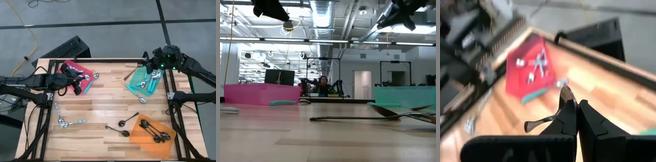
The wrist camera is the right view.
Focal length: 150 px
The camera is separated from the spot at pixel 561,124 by 0.067 meters.
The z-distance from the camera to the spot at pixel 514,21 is 3.322 meters.
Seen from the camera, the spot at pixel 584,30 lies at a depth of 1.064 meters.
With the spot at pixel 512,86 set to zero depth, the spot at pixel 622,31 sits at 1.063 meters.
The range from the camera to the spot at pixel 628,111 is 0.359 meters.
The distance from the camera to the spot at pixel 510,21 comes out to 3.433 meters.
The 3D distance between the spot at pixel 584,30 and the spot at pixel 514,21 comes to 2.641 meters.
